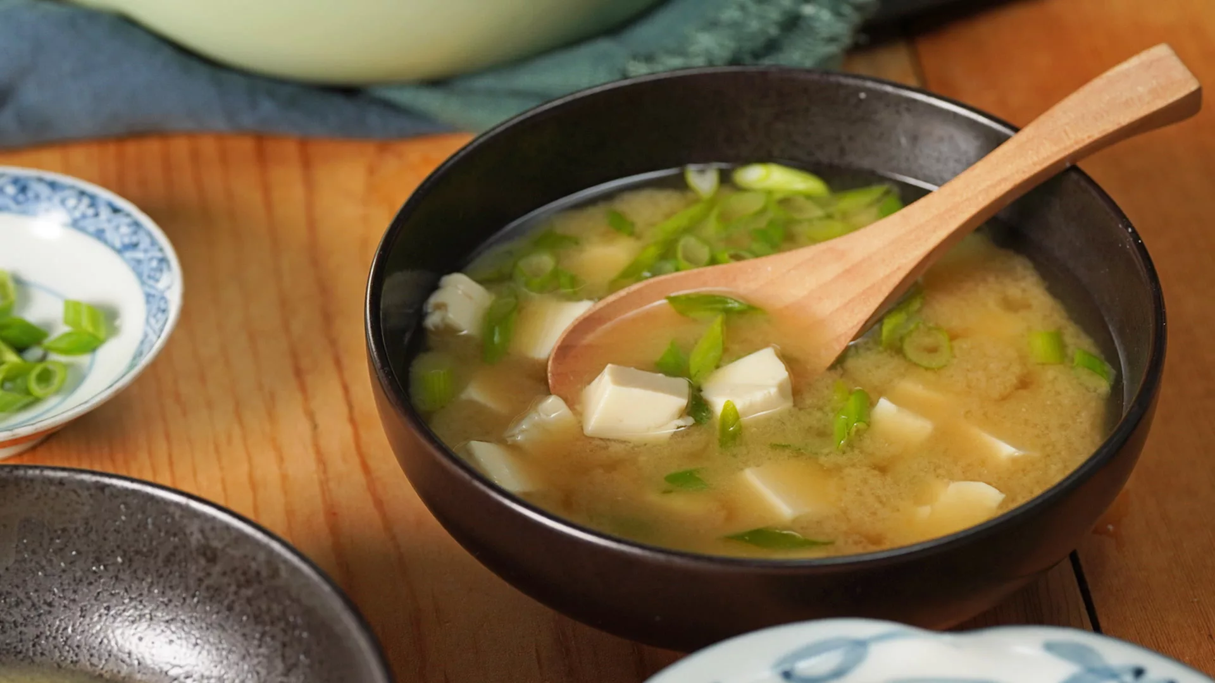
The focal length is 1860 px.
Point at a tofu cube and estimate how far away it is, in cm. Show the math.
Location: (633, 405)
Edge pixels: (582, 407), (686, 403)
Size in pixels = sqrt((686 - 582)^2 + (407 - 403)^2) = 104 px
Real size: about 1.8 cm
Depth = focal length * real size / size in pixels = 1860 * 1.8 / 104 = 32.2 cm
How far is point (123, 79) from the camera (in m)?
0.427
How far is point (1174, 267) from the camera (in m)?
0.384
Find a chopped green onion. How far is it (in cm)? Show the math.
Location: (779, 179)
Edge pixels: (734, 172), (830, 190)
Size in pixels = sqrt((830 - 734)^2 + (190 - 172)^2) = 98 px
Real size: about 2.0 cm
Depth = focal length * real size / size in pixels = 1860 * 2.0 / 98 = 38.0 cm
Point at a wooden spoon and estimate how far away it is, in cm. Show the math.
Location: (908, 234)
Edge pixels: (553, 390), (1195, 84)
Size in pixels = sqrt((1195 - 553)^2 + (390 - 84)^2) = 711 px
Real size: about 13.1 cm
Depth = focal length * real size / size in pixels = 1860 * 13.1 / 711 = 34.3 cm
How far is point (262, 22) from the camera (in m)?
0.407
